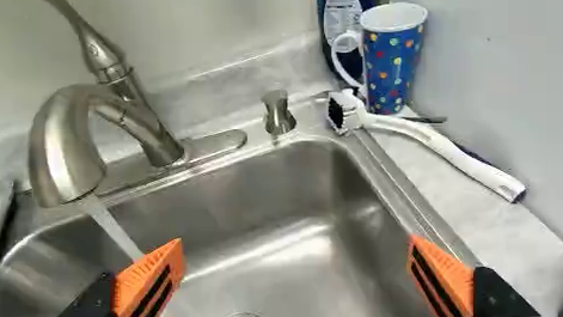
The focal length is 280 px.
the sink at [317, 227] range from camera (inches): 21.8
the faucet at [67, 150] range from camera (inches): 8.1
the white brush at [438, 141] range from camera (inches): 15.1
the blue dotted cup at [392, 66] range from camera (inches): 15.5
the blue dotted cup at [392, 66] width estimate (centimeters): 12.3
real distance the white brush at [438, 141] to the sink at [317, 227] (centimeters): 27.0
